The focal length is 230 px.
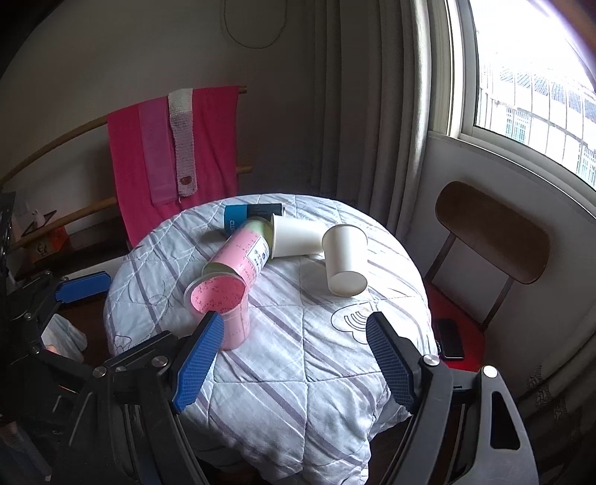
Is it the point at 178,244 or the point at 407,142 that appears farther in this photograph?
the point at 407,142

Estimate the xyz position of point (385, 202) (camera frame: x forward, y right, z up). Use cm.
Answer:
(91.7, 39.6, 22.8)

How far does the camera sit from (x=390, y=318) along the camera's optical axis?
274mm

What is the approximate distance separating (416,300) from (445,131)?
29.03 inches

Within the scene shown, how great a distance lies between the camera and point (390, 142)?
2.525 feet

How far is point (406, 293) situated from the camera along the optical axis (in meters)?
0.31

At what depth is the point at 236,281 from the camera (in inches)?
9.63

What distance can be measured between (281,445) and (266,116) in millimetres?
1602

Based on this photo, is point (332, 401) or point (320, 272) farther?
point (320, 272)

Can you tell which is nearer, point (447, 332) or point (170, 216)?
point (447, 332)

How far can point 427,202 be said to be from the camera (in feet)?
2.63

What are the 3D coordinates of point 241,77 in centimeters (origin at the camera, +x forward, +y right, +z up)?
(111.3, -33.0, 113.2)

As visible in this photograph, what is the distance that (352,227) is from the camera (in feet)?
1.08

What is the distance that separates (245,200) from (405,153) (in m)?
0.61

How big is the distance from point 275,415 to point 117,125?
1313mm

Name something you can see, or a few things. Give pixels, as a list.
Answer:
- window (529, 66)

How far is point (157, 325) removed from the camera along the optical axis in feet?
0.84

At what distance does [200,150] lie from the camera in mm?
1022
